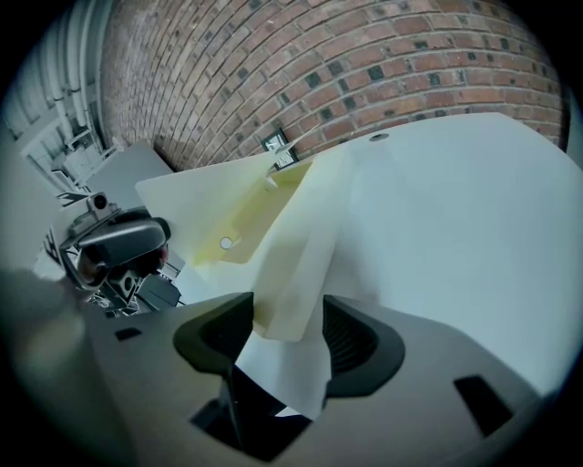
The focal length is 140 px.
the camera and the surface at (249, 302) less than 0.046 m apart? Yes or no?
No.
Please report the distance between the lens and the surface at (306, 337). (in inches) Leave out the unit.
4.7
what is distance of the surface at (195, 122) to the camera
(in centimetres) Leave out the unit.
50.3
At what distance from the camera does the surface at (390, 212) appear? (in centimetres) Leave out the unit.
16.0
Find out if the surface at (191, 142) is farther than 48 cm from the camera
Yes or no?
Yes.
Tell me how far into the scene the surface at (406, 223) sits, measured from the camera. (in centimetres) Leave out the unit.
13.7
